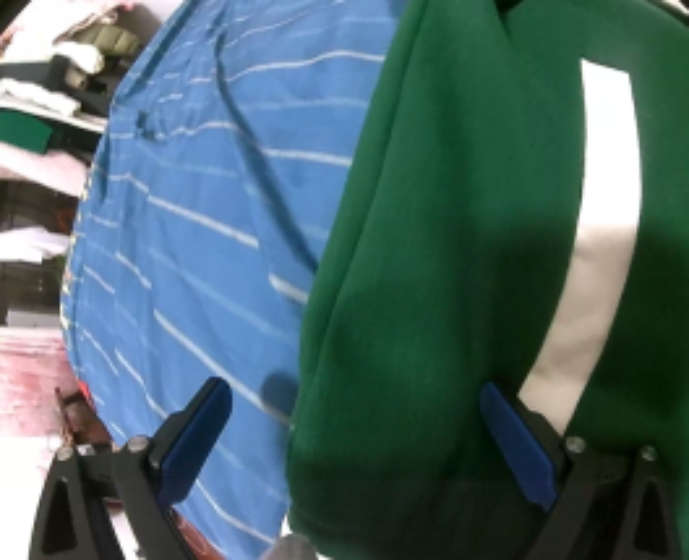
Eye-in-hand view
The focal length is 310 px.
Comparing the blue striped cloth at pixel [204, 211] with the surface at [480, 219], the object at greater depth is the blue striped cloth at pixel [204, 211].
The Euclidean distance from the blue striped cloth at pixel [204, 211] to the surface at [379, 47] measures 0.145 m.
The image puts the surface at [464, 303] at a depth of 0.096 m.
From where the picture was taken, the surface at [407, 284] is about 0.101 m away.
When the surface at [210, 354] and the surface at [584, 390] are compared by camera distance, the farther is the surface at [210, 354].
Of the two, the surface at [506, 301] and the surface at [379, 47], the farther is the surface at [379, 47].
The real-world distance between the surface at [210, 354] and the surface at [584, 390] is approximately 0.175 m.
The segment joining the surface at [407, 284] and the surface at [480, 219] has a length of 0.035 m.
